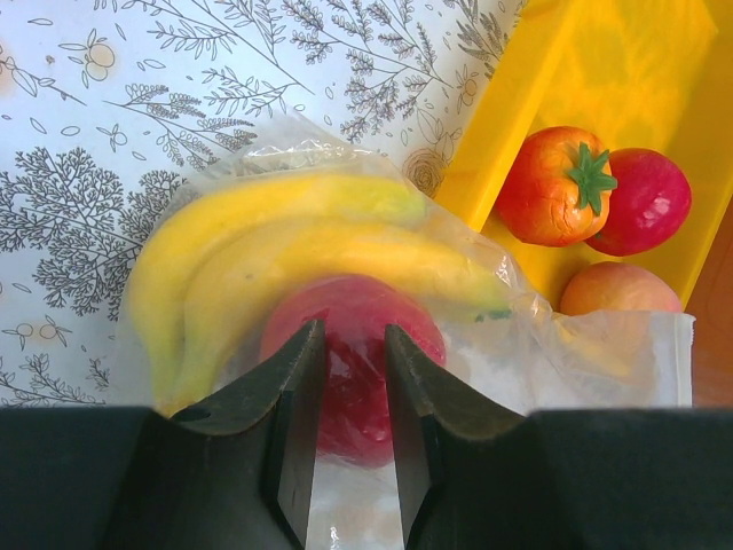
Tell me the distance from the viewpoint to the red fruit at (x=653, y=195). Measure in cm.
30.5
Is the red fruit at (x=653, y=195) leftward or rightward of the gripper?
right
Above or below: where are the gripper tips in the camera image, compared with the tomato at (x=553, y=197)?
below
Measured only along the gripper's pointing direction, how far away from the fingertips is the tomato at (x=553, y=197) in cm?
12.8
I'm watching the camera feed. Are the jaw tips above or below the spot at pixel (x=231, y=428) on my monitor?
above
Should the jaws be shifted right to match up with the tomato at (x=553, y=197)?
yes
